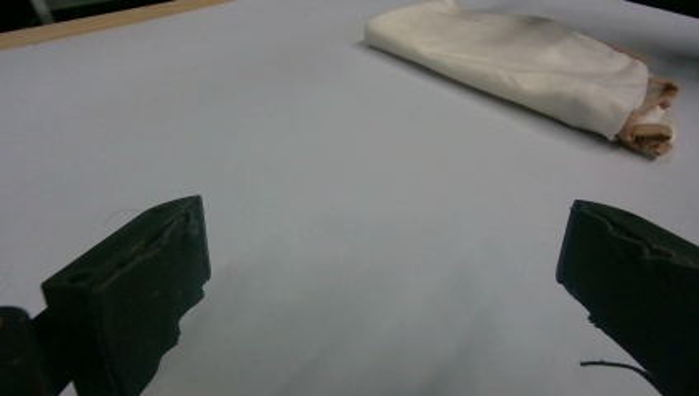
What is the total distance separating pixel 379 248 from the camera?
6.45 inches

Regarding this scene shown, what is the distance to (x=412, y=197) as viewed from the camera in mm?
187

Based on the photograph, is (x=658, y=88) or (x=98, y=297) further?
(x=658, y=88)

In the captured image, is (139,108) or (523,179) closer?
(523,179)

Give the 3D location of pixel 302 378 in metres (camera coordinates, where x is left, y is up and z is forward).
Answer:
(0.016, -0.062, 0.124)

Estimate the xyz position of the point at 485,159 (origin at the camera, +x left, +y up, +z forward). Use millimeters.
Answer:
(-81, 23, 213)

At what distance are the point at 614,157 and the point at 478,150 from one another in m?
0.087

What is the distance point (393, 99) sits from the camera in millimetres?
255

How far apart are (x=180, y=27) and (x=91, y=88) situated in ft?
0.382

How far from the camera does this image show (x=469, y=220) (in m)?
0.178

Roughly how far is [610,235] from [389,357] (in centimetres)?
8.7

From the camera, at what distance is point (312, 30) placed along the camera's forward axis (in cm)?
33.6

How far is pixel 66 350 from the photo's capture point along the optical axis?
56 millimetres

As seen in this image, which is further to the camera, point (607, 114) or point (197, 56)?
point (197, 56)

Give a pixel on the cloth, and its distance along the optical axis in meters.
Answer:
(510, 63), 0.273 meters

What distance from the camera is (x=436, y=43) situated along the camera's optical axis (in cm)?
29.4

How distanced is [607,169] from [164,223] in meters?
0.240

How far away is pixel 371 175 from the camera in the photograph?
19.8 cm
